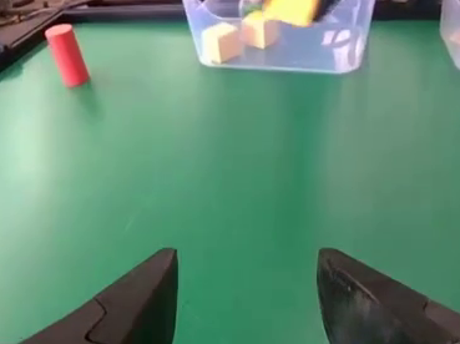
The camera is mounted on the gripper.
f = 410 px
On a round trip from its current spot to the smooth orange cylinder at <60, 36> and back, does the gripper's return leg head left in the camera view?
no
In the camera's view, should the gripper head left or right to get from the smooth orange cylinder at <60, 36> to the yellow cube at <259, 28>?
right
